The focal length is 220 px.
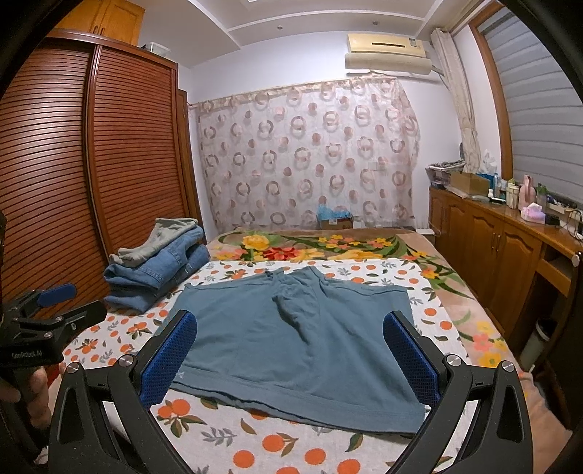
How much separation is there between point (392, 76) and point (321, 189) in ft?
4.276

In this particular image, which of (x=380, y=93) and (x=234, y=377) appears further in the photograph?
(x=380, y=93)

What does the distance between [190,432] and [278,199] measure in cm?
198.0

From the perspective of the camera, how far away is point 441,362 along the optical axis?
6.3 cm

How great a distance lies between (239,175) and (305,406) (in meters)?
2.059

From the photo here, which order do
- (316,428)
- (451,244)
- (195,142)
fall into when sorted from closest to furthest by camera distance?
(316,428) < (451,244) < (195,142)

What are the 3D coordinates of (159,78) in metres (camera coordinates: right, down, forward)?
(-0.853, -1.130, 1.060)

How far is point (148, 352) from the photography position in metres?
0.070

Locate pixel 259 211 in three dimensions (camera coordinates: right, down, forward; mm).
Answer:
(-253, -328, 2088)

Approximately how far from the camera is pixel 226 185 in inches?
80.88

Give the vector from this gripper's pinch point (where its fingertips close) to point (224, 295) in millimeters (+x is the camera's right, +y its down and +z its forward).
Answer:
(-100, 38, 223)

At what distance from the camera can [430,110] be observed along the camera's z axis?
1.510 metres

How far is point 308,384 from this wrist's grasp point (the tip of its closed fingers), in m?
0.092

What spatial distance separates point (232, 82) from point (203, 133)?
1.891ft

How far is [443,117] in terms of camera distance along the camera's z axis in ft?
4.914

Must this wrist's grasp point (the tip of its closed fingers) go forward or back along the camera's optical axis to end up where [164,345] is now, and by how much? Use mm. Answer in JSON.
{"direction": "back", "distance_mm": 54}

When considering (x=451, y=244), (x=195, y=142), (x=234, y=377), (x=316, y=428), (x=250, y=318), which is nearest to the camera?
(x=316, y=428)

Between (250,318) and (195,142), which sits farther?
(195,142)

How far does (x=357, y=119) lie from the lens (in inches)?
65.96

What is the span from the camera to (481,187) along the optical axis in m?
1.136

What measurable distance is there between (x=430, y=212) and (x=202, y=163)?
2.166 m

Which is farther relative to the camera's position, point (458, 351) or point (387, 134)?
point (387, 134)

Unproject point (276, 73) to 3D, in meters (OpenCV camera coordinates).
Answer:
(-0.101, -1.589, 1.673)

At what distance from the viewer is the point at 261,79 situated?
171.3 cm

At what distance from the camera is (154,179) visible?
112.7cm

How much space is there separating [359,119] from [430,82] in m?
0.881

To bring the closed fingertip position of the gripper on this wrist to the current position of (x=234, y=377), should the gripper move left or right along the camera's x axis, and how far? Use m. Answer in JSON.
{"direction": "left", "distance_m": 0.050}
